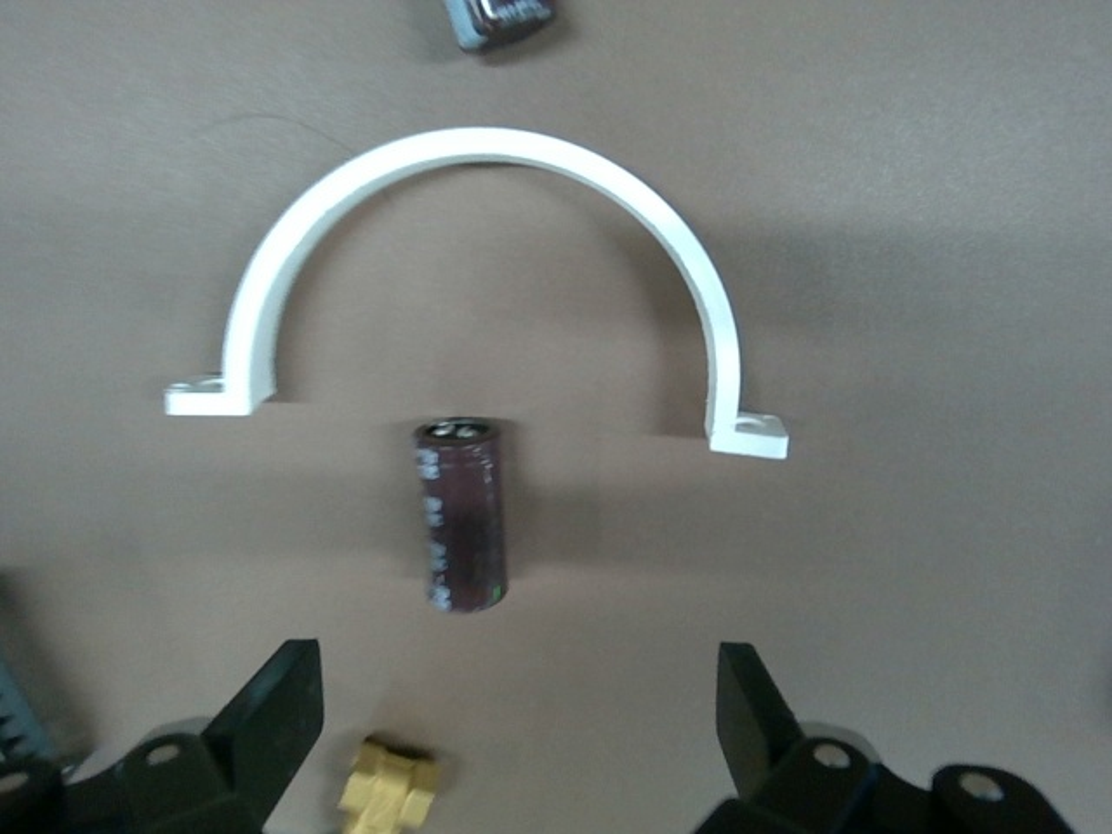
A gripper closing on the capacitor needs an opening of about 2.5 cm.
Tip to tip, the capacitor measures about 6.5 cm.
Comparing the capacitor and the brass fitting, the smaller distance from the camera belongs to the capacitor.
